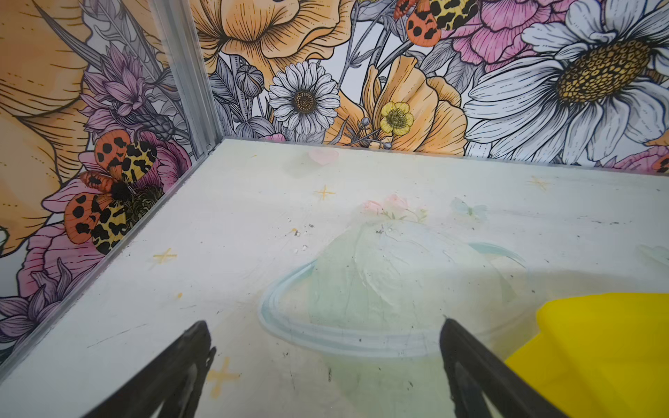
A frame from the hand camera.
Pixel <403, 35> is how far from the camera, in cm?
It's roughly 34.9cm from the lens.

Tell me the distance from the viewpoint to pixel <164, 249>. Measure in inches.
The camera is 10.0in from pixel <164, 249>.

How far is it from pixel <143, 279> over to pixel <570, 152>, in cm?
It's about 66.4cm.

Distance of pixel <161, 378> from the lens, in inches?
Somewhere near 2.6in.

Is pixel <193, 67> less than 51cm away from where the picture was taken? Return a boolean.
true

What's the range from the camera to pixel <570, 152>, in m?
That's 0.422m.

